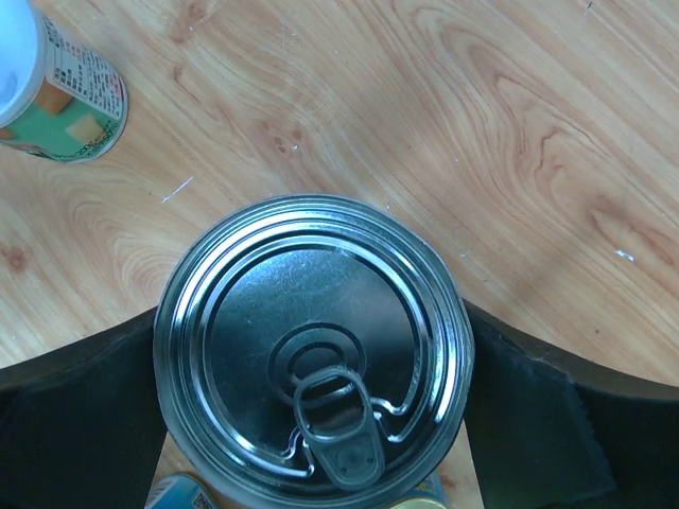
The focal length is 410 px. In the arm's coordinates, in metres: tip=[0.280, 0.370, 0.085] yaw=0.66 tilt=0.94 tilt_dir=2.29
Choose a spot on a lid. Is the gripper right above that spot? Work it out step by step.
Lid: pixel (314, 349)
Where the gripper would land: (318, 305)
Error right in the picture ≈ 0.004 m
Error up in the picture ≈ -0.009 m
Picture right, in the arm's axes = (cos(yaw), sin(yaw)) = (cos(0.66), sin(0.66)) = (0.790, 0.613)
Picture up, in the arm's axes = (-sin(yaw), cos(yaw)) = (-0.613, 0.790)
Move = error right × picture right + error up × picture up = 0.004 × (0.790, 0.613) + (-0.009) × (-0.613, 0.790) = (0.009, -0.005) m
New position = tip + move = (0.280, 0.370) + (0.009, -0.005) = (0.289, 0.365) m
Length of the move = √(0.009² + (-0.005)²) = 0.010 m
Lined up (within 0.02 m)? 0.010 < 0.02, so yes
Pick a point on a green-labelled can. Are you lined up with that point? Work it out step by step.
Green-labelled can: pixel (62, 94)
Where the gripper would land: (318, 305)
Error right in the picture ≈ -0.118 m
Error up in the picture ≈ 0.093 m
Picture right, in the arm's axes = (cos(yaw), sin(yaw)) = (cos(0.66), sin(0.66)) = (0.790, 0.613)
Picture up, in the arm's axes = (-sin(yaw), cos(yaw)) = (-0.613, 0.790)
Move = error right × picture right + error up × picture up = -0.118 × (0.790, 0.613) + 0.093 × (-0.613, 0.790) = (-0.150, 0.001) m
New position = tip + move = (0.280, 0.370) + (-0.150, 0.001) = (0.130, 0.371) m
Length of the move = √((-0.150)² + 0.001²) = 0.150 m
Lined up (within 0.02 m)? 0.150 ≥ 0.02, so no
